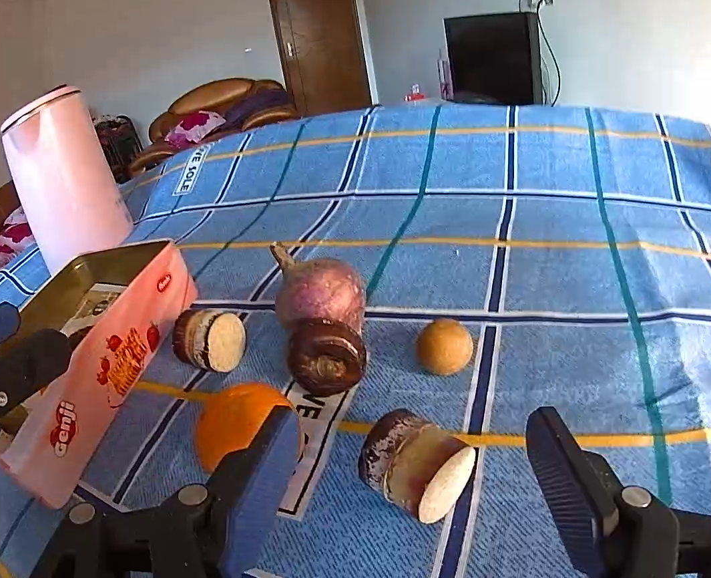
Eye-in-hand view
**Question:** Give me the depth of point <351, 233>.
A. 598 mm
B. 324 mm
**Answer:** B. 324 mm

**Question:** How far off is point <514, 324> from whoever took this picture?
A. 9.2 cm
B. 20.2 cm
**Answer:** B. 20.2 cm

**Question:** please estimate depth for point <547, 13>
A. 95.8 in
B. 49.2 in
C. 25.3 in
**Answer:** B. 49.2 in

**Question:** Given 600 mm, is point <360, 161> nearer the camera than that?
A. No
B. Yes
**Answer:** B. Yes

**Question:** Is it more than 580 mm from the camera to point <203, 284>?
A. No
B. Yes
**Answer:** A. No

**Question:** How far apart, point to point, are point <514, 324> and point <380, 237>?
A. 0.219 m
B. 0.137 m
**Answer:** B. 0.137 m

